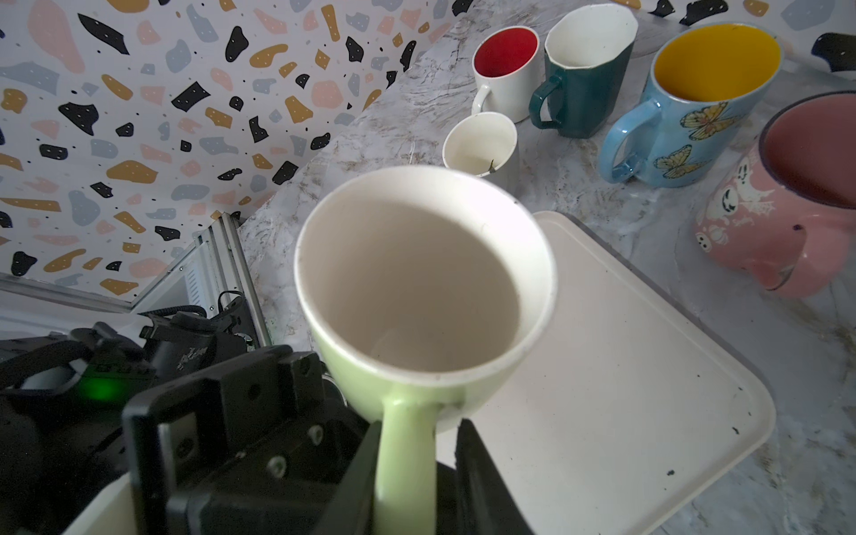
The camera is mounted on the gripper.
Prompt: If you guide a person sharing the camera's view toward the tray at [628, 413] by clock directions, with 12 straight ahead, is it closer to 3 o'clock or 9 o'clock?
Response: 3 o'clock

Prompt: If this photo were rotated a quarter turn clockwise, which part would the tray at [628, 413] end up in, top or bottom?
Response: bottom

